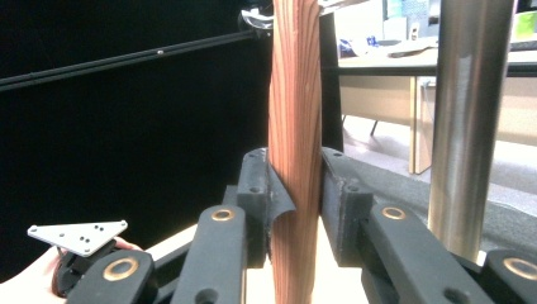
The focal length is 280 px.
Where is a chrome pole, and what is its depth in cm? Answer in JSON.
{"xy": [467, 127], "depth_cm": 8.5}
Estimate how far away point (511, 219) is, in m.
1.185
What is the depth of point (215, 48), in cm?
121.6
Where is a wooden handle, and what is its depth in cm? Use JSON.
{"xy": [294, 127], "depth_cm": 8.5}
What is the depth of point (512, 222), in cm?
117.4
